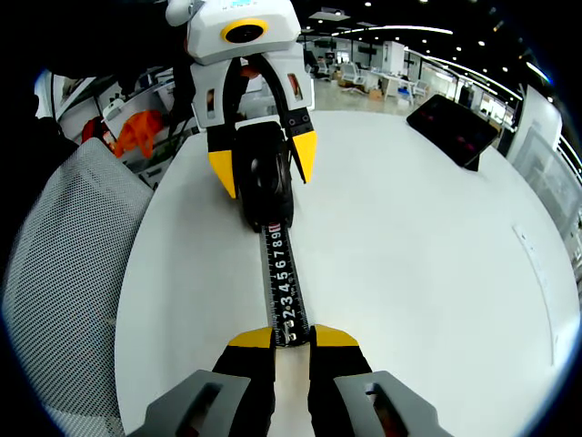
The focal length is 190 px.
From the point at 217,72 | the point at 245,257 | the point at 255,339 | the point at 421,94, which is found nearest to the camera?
the point at 255,339

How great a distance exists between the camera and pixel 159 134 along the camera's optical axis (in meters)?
0.802

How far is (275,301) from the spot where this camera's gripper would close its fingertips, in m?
0.020

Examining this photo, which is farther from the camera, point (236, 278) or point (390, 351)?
point (236, 278)

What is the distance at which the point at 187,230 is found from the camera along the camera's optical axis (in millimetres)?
201

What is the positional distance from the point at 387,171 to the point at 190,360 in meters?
0.321

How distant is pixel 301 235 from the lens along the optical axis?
187 millimetres

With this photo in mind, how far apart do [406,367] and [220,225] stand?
22.4 centimetres

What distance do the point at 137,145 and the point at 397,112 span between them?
11.206 ft

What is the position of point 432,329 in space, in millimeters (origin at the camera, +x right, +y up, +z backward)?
(116, -82, -114)

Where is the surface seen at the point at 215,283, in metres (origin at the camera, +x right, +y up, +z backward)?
(-0.070, -0.047, -0.159)

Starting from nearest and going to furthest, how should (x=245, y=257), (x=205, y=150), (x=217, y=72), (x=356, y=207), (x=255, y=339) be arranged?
(x=255, y=339), (x=217, y=72), (x=245, y=257), (x=356, y=207), (x=205, y=150)

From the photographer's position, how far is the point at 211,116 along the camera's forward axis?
13.2 centimetres

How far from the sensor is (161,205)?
238 millimetres

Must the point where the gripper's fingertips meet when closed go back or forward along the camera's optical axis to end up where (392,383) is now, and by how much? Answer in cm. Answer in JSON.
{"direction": "back", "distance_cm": 8.0}

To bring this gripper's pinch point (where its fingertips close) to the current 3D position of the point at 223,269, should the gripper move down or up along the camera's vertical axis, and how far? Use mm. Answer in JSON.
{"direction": "up", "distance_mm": 27}

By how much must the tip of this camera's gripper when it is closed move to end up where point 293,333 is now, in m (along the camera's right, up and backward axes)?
(-0.004, -0.004, 0.014)

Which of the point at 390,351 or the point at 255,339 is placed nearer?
the point at 255,339

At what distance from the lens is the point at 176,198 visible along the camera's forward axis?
245 millimetres

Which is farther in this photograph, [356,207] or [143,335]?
[356,207]

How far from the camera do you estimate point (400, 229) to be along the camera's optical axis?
18.1 centimetres

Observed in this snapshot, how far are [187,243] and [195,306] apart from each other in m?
0.075

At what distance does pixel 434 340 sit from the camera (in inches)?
4.25

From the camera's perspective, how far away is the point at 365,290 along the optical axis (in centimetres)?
14.6

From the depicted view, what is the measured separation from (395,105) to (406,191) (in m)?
3.805

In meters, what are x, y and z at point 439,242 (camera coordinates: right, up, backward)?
(0.159, -0.012, -0.166)

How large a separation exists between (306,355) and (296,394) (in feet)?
0.103
